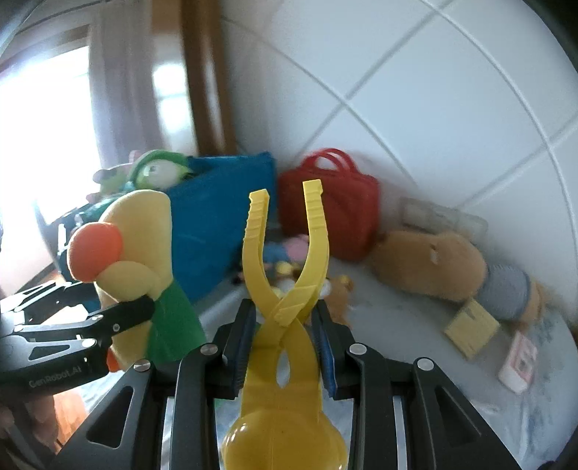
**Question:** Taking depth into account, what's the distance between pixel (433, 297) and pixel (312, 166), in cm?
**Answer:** 47.9cm.

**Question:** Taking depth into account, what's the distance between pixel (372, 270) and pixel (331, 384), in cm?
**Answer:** 56.0cm.

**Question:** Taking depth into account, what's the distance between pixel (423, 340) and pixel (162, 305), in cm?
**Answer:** 46.8cm.

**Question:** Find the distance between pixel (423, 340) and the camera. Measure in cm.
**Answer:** 37.4cm.

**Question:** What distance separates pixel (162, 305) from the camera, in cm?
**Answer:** 14.7cm.

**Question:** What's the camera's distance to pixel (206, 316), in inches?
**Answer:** 19.3in.

